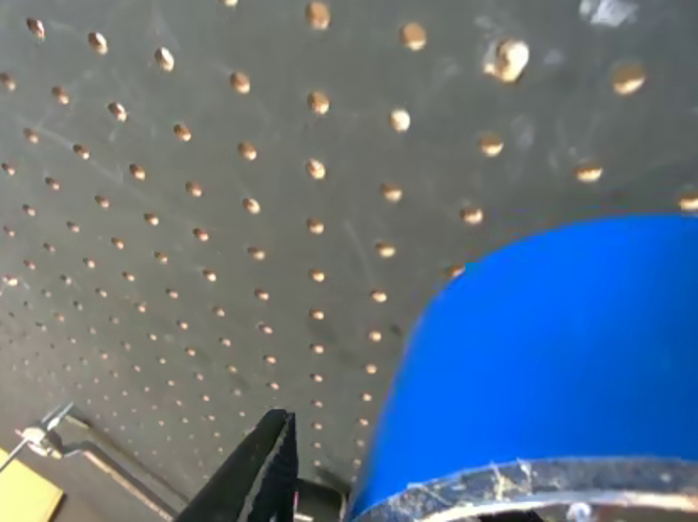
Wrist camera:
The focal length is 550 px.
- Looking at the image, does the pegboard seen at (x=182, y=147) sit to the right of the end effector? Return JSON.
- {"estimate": false}
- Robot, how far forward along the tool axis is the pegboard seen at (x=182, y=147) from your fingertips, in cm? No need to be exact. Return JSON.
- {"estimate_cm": 8}
